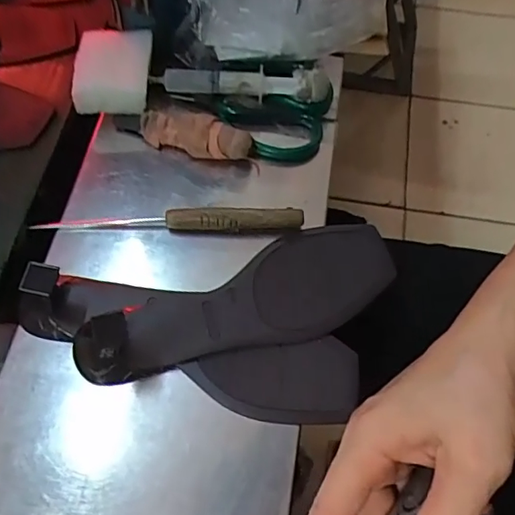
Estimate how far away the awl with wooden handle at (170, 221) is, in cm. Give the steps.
Endpoints: (31, 226), (302, 226)
Actual size: about 19.9 cm
Size in pixels = 302 - 31 = 271 px
Focal length: about 530 px
Depth = focal length * actual size / size in pixels = 530 * 19.9 / 271 = 38.9 cm
